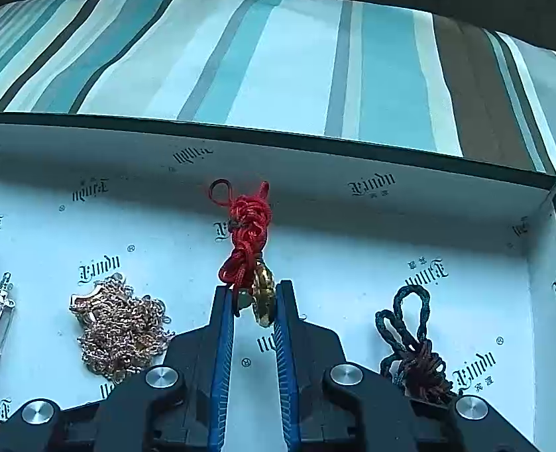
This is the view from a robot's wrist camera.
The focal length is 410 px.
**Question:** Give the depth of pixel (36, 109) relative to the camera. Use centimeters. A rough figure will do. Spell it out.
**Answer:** Twenty-two centimetres.

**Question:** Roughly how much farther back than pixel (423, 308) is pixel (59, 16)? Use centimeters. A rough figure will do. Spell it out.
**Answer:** Eighteen centimetres.

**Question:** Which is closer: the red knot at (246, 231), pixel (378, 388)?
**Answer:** Pixel (378, 388).

